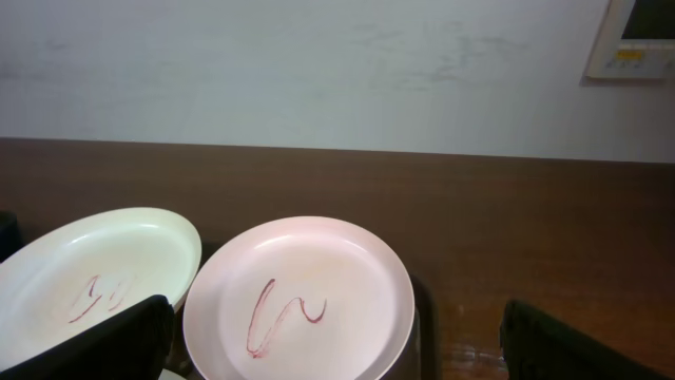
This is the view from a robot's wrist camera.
Query: Would the gripper have to move left or right to meet the white plate near (301, 301)?
A. right
B. left
Result: B.
Query: How far must I push the gripper forward so the fingertips line up with the white plate near (301, 301)?
A. 2.0 in
B. 6.1 in
C. 3.5 in
Result: B.
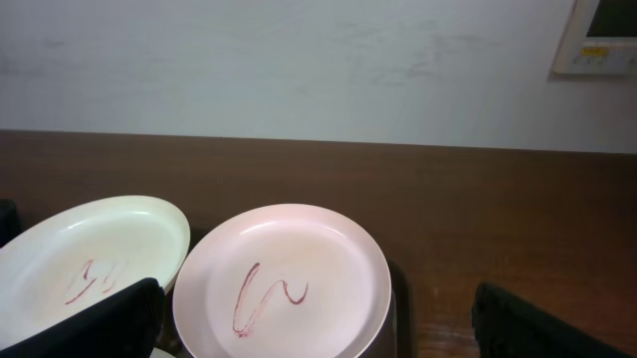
Query: Would the gripper have to move left or right to meet the white plate near (284, 284)?
A. left
B. right
Result: A.
Query: How far must I push the gripper forward so the fingertips line up with the white plate near (284, 284)?
A. 1.5 in
B. 2.4 in
C. 6.3 in
D. 3.9 in
Result: C.
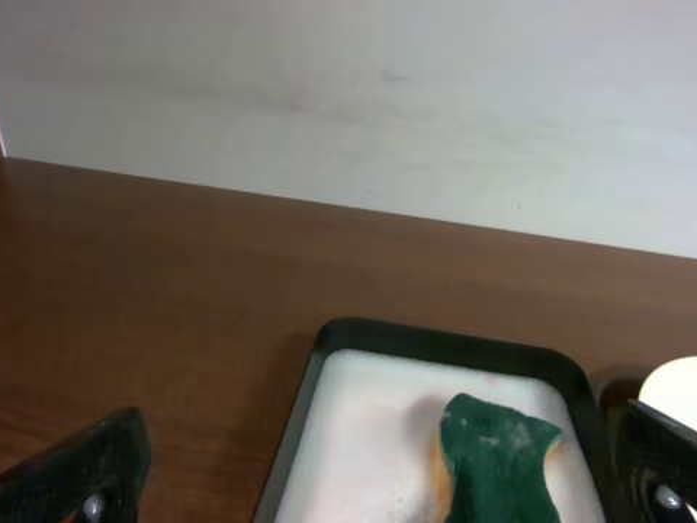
Query: Would the gripper have to move left or right to meet the green sponge near (494, 443)?
A. left
B. right
Result: B.
Query: How far must I push the gripper forward so the fingertips line up with the green sponge near (494, 443)?
A. 4.8 in
B. 2.3 in
C. 1.6 in
D. 3.4 in
Result: A.
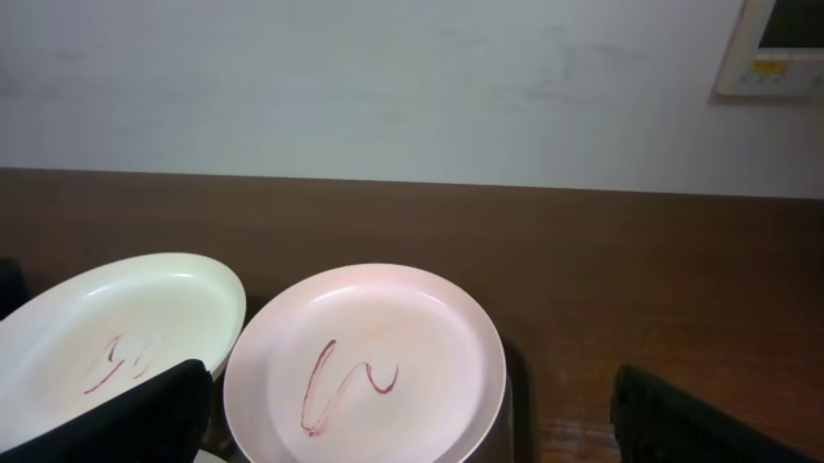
Query: Would the gripper have to move left or right to meet the white plate near (367, 367)?
A. left
B. right
Result: A.
Query: How far must I push the gripper forward so the fingertips line up with the white plate near (367, 367)?
A. 3.2 in
B. 6.1 in
Result: B.
